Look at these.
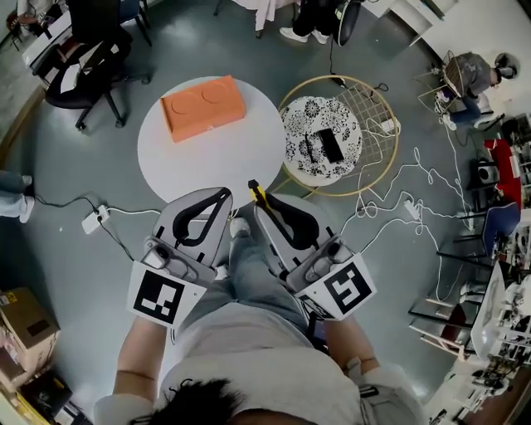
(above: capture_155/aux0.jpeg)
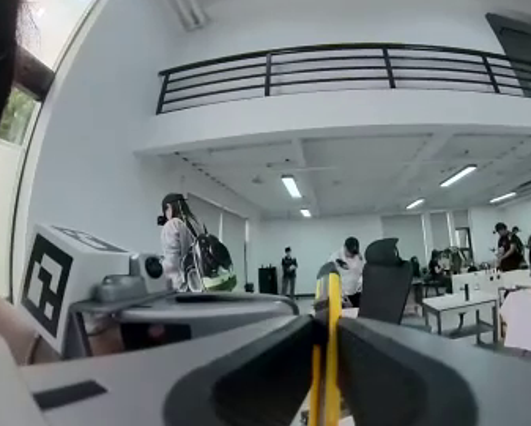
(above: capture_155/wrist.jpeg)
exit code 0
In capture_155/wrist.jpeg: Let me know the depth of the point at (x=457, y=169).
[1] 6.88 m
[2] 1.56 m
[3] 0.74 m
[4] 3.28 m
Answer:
[4]
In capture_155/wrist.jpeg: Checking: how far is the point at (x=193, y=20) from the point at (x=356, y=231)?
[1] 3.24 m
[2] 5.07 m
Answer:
[2]
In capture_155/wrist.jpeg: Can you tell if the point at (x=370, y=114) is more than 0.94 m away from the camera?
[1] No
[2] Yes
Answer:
[2]
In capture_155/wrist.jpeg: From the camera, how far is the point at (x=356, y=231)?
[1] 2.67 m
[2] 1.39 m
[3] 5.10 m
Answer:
[3]
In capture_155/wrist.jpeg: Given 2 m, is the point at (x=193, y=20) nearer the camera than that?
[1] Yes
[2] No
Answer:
[2]
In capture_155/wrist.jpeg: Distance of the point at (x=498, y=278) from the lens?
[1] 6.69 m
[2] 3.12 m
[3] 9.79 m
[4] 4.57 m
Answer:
[2]
